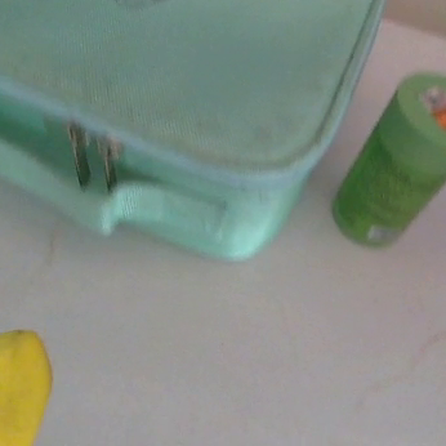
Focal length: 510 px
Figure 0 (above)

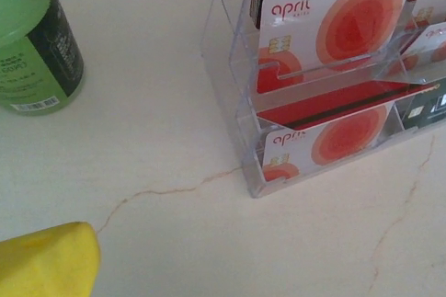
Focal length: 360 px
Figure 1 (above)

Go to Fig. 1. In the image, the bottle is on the left.
